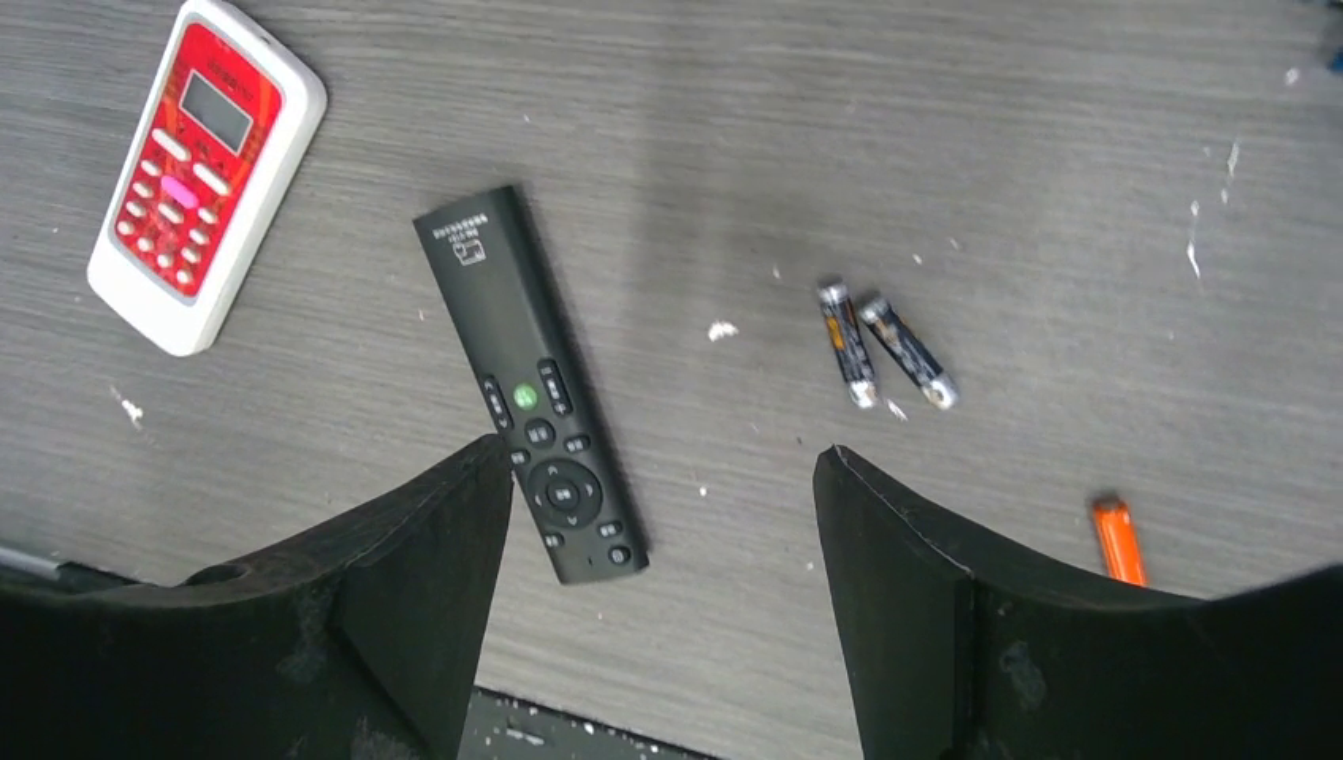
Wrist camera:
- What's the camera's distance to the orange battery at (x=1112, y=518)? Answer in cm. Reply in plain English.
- The orange battery at (x=1112, y=518) has a depth from the camera of 22.1 centimeters.
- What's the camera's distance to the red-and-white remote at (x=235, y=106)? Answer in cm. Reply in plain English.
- The red-and-white remote at (x=235, y=106) has a depth from the camera of 23.6 centimeters.
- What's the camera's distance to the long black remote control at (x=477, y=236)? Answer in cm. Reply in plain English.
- The long black remote control at (x=477, y=236) has a depth from the camera of 23.3 centimeters.
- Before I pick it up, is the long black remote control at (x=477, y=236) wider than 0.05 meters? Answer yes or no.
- No
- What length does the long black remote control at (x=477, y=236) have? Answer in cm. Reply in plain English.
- The physical length of the long black remote control at (x=477, y=236) comes to roughly 14.9 centimeters.
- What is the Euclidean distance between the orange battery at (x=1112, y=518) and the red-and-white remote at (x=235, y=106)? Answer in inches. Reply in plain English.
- The red-and-white remote at (x=235, y=106) lies at a distance from the orange battery at (x=1112, y=518) of about 12.9 inches.
